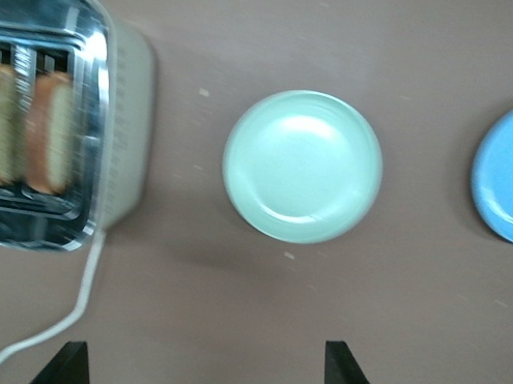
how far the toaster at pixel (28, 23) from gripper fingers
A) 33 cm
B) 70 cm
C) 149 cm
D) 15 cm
A
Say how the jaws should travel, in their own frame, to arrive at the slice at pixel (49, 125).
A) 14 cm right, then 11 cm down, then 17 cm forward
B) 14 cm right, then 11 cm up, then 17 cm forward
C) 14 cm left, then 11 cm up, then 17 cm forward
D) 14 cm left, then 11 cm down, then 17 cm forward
C
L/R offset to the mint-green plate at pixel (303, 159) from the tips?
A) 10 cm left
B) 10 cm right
B
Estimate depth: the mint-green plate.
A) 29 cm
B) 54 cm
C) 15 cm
B
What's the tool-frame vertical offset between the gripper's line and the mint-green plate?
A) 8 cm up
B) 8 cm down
A
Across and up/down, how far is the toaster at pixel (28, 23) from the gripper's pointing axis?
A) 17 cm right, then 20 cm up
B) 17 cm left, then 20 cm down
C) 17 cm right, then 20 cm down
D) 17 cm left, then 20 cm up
D
